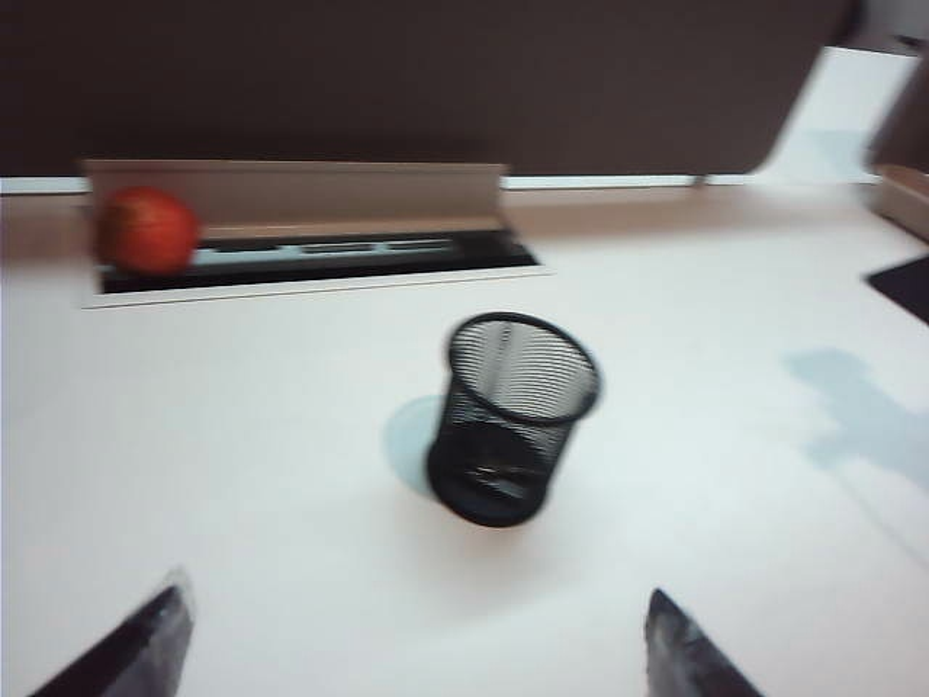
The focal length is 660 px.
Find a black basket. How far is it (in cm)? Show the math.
Pixel: (524, 381)
Opposite edges: (453, 508), (546, 322)
Span in pixels = √((546 − 453)² + (508 − 322)²) = 208 px
Real span ≈ 12.5 cm
Distance = focal length × real span / span in pixels = 660 × 12.5 / 208 = 39.7 cm
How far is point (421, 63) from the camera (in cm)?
58.6
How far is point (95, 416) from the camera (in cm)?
39.8
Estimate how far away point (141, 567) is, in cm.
33.5
